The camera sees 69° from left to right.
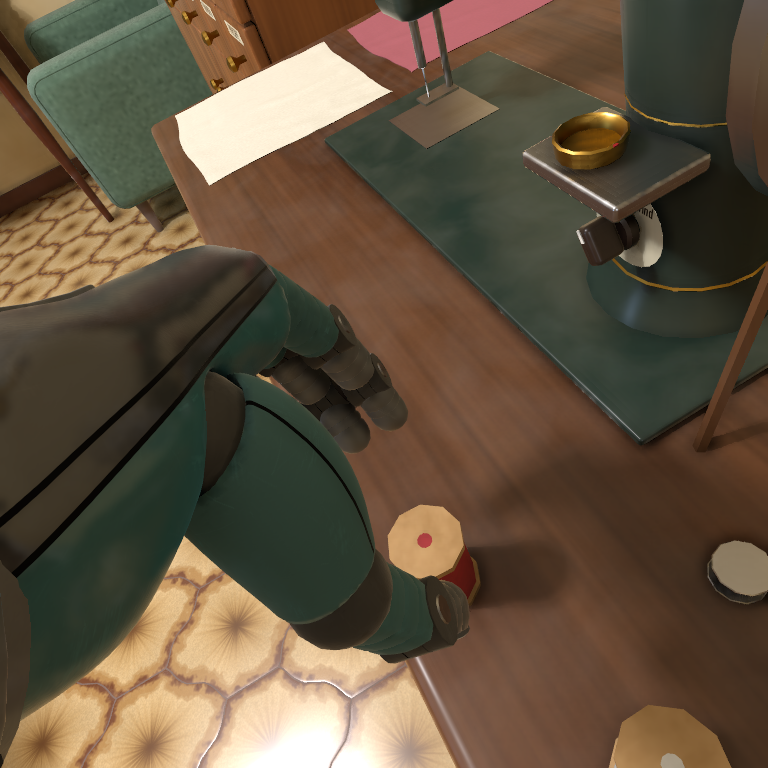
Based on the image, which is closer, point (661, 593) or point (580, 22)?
point (661, 593)

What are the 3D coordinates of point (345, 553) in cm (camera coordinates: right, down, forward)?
(-0.7, 3.0, 10.0)

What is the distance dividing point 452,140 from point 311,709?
919mm

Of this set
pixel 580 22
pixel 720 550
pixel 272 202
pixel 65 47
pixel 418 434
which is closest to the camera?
pixel 720 550

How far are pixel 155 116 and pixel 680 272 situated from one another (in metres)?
1.93

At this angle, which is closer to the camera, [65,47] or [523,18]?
[523,18]

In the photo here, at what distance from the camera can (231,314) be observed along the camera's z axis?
10.4 centimetres

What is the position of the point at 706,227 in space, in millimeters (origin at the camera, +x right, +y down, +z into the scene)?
(141, -69, 245)

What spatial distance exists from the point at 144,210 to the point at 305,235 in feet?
5.99

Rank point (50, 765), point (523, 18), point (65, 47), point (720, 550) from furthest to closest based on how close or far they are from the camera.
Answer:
point (65, 47)
point (50, 765)
point (523, 18)
point (720, 550)

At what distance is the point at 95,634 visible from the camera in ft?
0.21

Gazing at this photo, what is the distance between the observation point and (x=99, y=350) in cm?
7.0

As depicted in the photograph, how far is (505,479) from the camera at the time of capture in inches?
10.54

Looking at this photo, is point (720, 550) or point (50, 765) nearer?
point (720, 550)

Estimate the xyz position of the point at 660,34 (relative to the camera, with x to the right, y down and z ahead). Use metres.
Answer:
(0.097, -0.122, 0.196)

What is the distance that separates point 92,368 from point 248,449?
0.03m

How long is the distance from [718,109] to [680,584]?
0.592 feet

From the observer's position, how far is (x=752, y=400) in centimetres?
25.7

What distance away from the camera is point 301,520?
9.2 centimetres

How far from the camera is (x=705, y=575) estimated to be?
0.22m

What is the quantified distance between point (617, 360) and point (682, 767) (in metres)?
0.18

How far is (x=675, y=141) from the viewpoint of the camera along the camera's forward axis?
0.723ft

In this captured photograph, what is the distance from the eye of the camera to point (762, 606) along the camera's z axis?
0.684 feet
